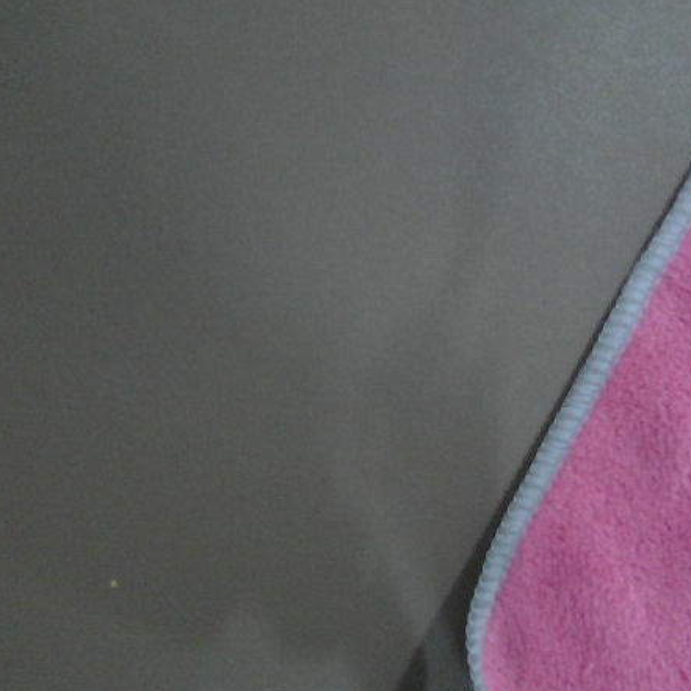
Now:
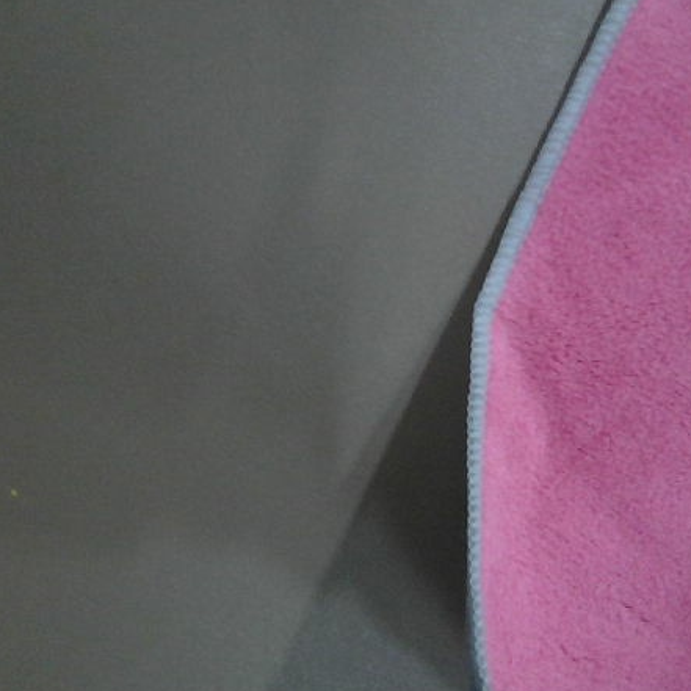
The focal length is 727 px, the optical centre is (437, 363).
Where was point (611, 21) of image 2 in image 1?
out of view
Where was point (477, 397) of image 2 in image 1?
moved
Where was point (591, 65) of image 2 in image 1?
out of view
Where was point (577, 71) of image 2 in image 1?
out of view
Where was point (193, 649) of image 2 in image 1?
out of view
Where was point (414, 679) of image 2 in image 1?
out of view
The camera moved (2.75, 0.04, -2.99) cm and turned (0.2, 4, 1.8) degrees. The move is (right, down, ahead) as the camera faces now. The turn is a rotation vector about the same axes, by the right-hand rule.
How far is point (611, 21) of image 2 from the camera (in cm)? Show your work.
Same point in image 1: out of view, so can't triangulate
Depth by eye ~ 21.0 cm
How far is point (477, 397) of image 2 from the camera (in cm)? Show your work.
Same point in image 1: it moved, so can't triangulate
Depth by eye ~ 20.1 cm
